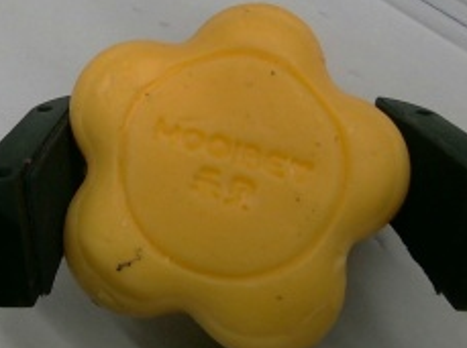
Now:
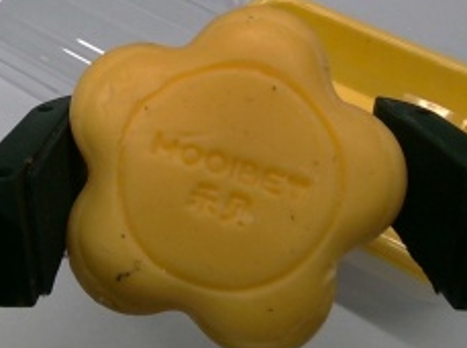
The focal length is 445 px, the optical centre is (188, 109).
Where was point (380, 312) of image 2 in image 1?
out of view
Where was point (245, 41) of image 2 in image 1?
moved
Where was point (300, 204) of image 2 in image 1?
moved
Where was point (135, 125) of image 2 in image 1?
moved
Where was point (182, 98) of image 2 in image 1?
moved
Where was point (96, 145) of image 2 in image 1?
moved
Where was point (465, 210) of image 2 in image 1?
on the gripper
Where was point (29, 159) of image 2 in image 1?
on the gripper
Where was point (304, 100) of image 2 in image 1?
moved
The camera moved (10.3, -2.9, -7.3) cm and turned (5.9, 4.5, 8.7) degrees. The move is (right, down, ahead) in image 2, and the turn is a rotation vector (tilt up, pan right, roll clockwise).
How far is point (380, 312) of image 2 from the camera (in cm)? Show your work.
In image 1: out of view, so can't triangulate
Depth ~ 17.0 cm
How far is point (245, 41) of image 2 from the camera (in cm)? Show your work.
In image 1: it moved, so can't triangulate
Depth ~ 7.2 cm
